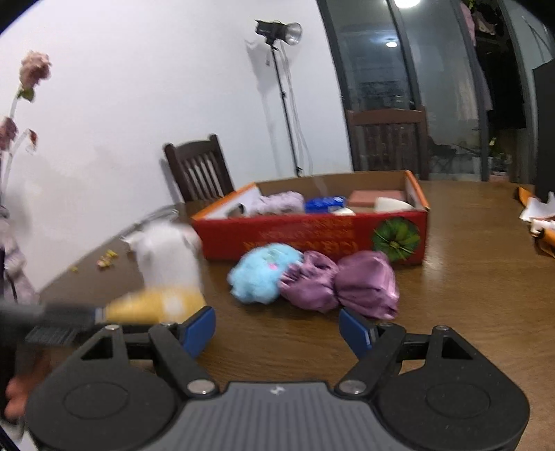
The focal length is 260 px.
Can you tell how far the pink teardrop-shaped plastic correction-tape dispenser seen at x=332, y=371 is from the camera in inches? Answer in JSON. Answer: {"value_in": null}
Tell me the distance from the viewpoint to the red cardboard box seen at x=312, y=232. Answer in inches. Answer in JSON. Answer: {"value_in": 12.1}
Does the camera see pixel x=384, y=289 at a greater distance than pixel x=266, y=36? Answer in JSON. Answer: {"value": false}
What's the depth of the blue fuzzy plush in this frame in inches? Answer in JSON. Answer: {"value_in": 10.6}
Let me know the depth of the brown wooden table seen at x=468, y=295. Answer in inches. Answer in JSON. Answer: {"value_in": 8.4}
